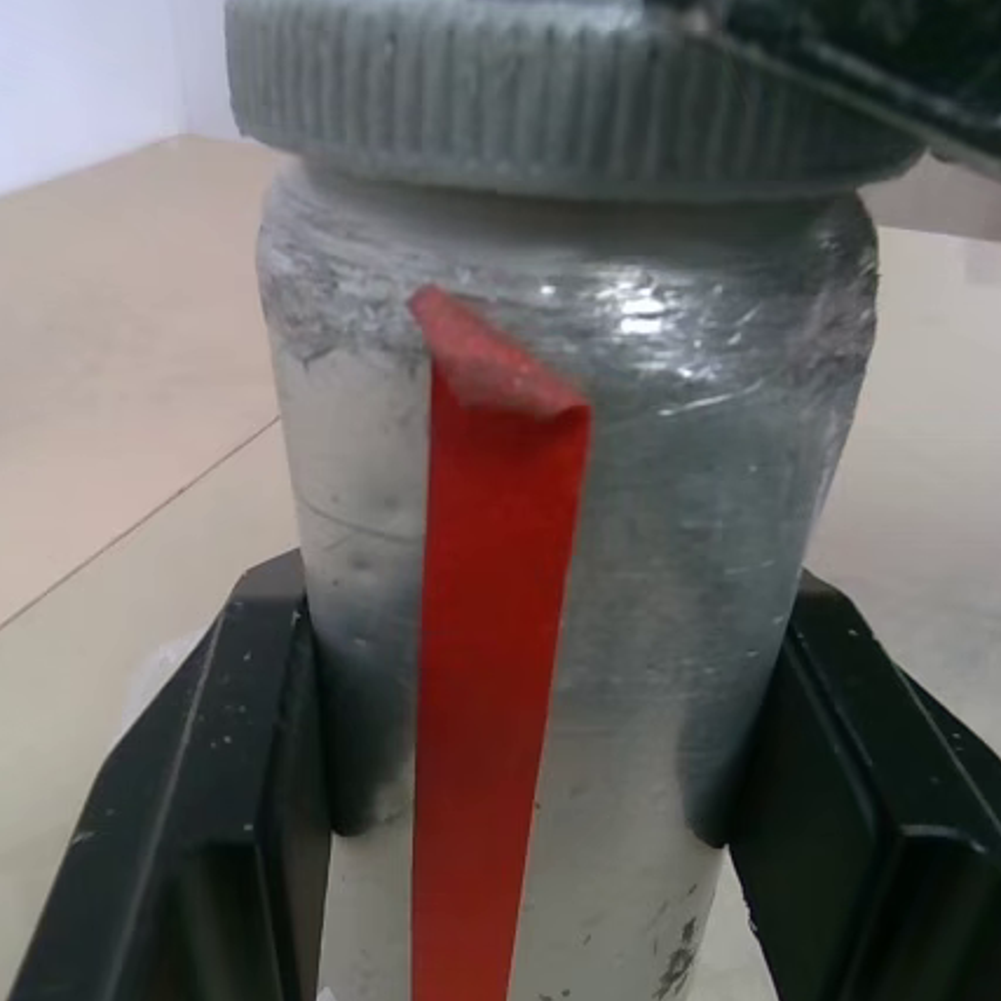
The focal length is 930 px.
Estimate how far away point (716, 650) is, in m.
0.07
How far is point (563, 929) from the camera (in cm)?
8.0
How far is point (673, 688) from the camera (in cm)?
6.6
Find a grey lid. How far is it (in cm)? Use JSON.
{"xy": [519, 83], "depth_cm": 5.1}
